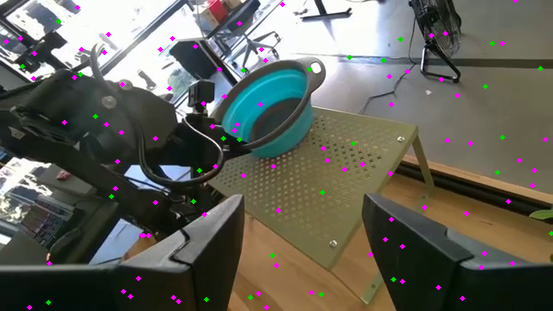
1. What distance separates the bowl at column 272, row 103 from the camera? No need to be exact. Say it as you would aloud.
Five hundred seventy-three millimetres
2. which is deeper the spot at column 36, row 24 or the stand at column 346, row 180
The spot at column 36, row 24
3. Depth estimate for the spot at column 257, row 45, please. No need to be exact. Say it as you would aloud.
Three thousand three hundred sixty-five millimetres
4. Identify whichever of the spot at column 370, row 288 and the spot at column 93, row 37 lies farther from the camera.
The spot at column 93, row 37
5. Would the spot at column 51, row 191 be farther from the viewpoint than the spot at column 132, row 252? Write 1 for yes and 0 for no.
1
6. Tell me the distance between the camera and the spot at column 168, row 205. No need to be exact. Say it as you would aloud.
Six hundred eighty-five millimetres
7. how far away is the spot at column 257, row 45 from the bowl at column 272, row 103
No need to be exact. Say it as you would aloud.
Three thousand sixty-one millimetres
